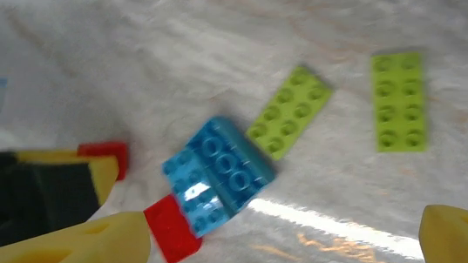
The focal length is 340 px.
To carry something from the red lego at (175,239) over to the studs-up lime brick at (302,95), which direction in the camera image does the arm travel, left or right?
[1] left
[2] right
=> 2
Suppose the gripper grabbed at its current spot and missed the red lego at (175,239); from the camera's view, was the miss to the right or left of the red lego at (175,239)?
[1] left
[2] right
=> 2
